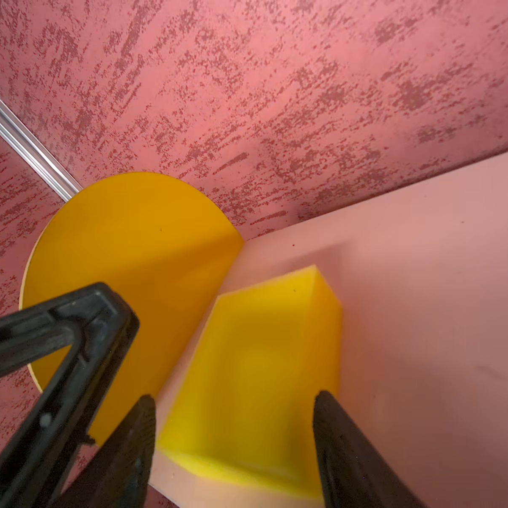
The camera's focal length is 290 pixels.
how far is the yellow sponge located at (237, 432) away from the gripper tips 0.7 inches.
